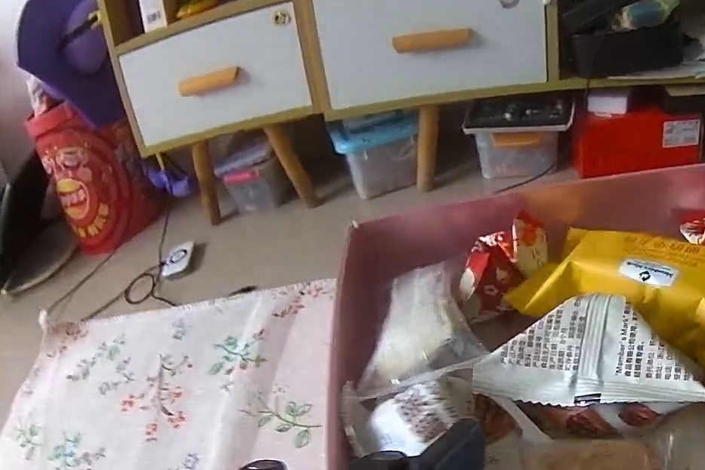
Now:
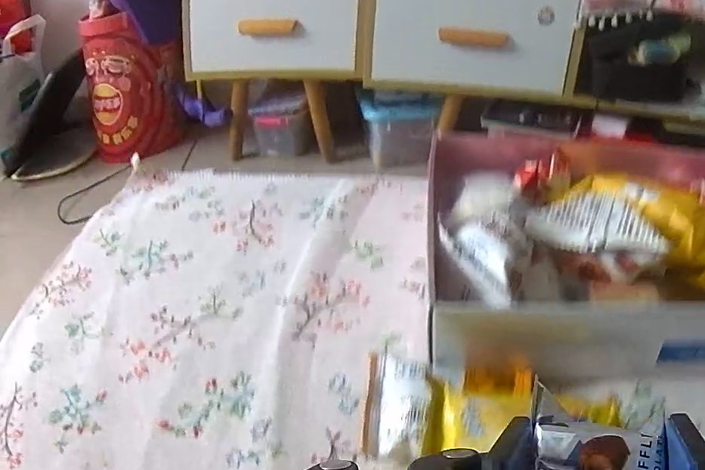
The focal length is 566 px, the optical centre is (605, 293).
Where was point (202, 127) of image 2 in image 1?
[172, 198]
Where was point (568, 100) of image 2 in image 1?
[555, 86]
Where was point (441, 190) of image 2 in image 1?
[363, 308]
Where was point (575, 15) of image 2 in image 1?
out of view
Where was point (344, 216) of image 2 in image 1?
[261, 363]
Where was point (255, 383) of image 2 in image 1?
out of view
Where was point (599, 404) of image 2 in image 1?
out of view
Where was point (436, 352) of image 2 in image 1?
out of view
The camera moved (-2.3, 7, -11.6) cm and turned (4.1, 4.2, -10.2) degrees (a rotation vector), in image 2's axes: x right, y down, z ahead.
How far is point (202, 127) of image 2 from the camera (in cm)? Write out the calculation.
Same point in image 1: (172, 198)
Lens distortion: too large to triangulate
Depth by eye ≈ 100.3 cm
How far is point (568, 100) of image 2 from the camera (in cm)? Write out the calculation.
Same point in image 1: (555, 86)
Lens distortion: too large to triangulate
Depth by eye ≈ 101.0 cm
